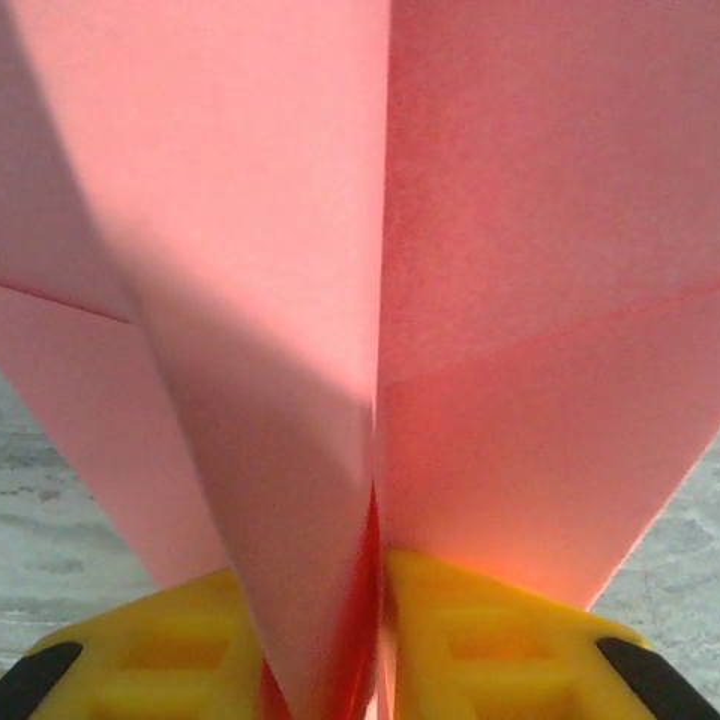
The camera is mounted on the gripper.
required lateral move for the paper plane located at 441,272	right
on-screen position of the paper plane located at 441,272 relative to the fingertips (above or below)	above
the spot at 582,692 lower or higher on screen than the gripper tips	lower
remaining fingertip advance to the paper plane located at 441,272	0.009m
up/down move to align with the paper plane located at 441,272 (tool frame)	up 0.048m
